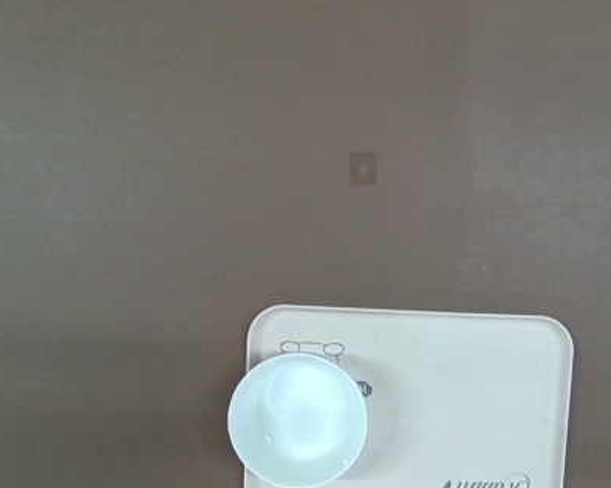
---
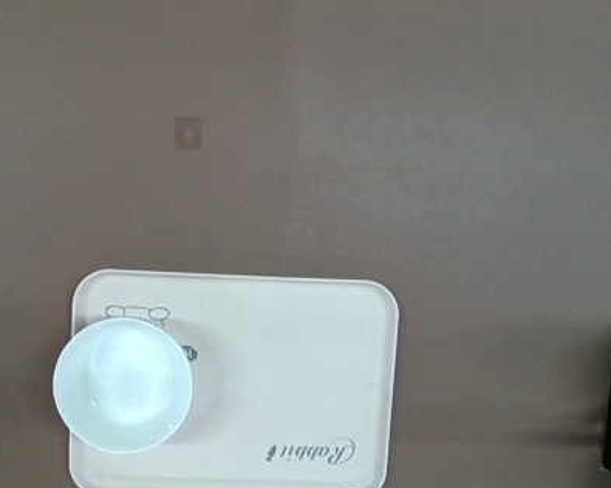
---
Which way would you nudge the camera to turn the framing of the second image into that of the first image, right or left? Left.
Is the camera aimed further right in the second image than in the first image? Yes.
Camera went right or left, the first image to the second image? Right.
